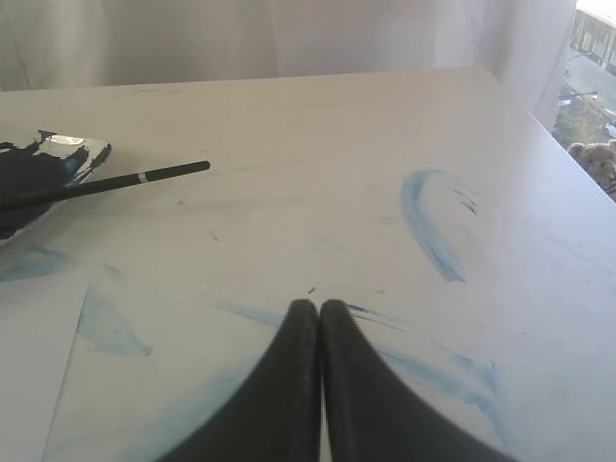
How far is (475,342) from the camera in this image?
1.040ft

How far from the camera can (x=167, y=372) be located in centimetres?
30.8

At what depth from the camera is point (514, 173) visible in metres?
0.475

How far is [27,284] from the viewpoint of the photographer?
1.238 feet

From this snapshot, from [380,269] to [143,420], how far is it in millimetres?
189

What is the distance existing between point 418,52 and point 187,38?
1.197ft

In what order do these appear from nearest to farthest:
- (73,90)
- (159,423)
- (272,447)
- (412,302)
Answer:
(272,447) < (159,423) < (412,302) < (73,90)

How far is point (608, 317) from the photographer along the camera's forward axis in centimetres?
32.9

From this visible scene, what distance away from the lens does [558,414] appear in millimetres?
276

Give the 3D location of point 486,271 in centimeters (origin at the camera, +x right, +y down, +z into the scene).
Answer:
(13.3, 3.0, 36.8)

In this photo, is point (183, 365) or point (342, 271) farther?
point (342, 271)

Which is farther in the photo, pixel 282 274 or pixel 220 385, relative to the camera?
pixel 282 274

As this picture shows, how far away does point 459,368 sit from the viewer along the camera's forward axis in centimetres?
30.2

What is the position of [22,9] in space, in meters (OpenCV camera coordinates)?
(-0.433, -0.336, 0.733)

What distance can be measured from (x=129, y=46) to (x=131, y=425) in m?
0.648

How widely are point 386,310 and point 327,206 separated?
133 mm

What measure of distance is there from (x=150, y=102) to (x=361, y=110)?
0.933 ft

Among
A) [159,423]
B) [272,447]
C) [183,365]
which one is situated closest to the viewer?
[272,447]

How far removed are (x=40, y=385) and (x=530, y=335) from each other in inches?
12.05

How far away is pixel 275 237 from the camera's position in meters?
0.409

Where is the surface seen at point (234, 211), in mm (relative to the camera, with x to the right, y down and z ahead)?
(-66, -18, 443)

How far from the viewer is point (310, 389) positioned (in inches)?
3.40
